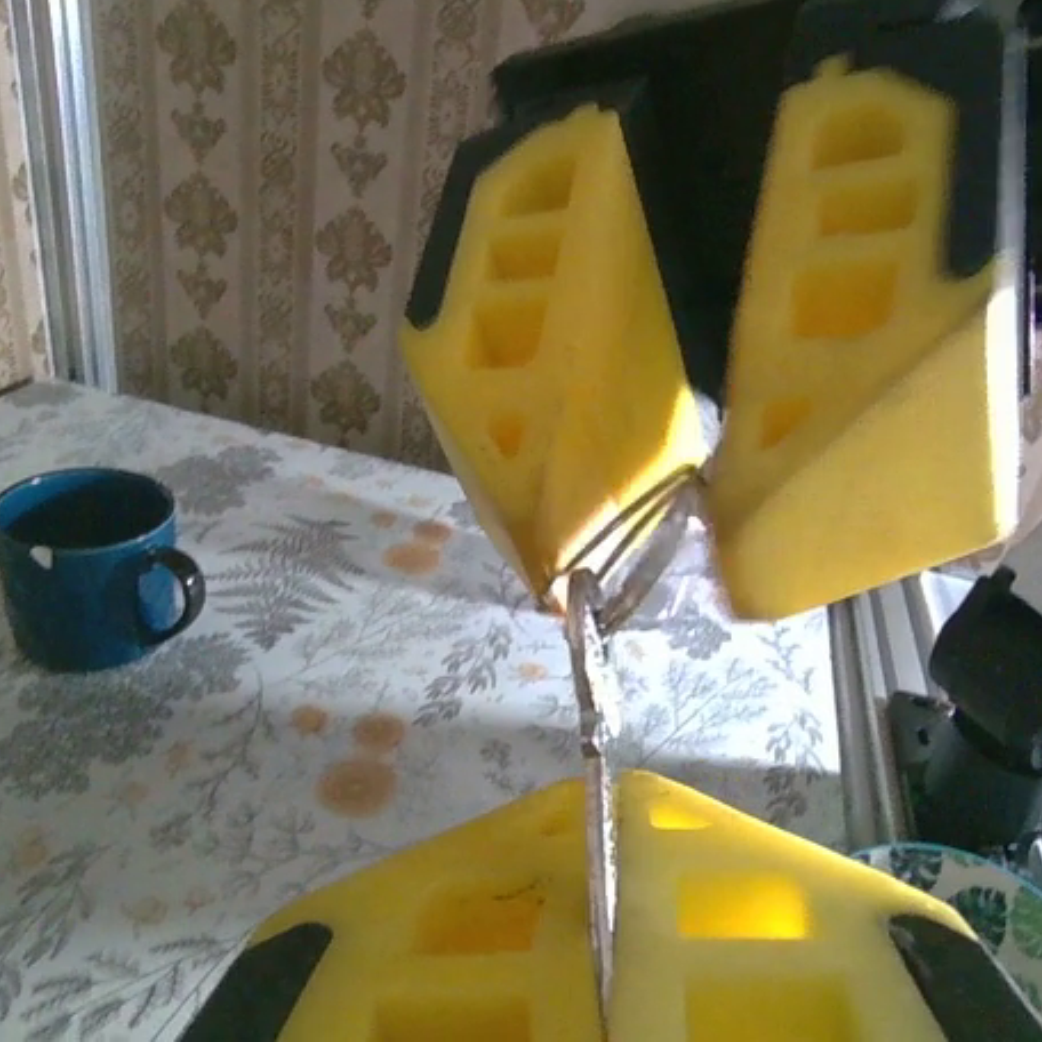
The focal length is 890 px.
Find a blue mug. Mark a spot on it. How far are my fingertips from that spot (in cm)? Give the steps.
Where the fingertips would meet: pixel (610, 820), depth: about 9.4 cm
Blue mug: pixel (99, 586), depth: about 45.6 cm
Ahead = object depth - fingertip depth = 45.6 - 9.4 = 36.2 cm
Right of the fingertips: about -25.7 cm
Down from the fingertips: about 1.3 cm
Straight-line distance = sqrt(ahead^2 + right^2 + down^2) = sqrt(36.2^2 + (-25.7)^2 + 1.3^2) = 44.4 cm
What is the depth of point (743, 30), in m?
0.12
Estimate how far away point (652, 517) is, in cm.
12.5
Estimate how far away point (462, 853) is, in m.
0.07
